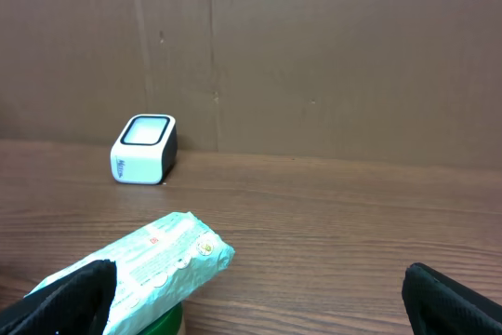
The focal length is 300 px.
tool tip to the teal packet: 13 cm
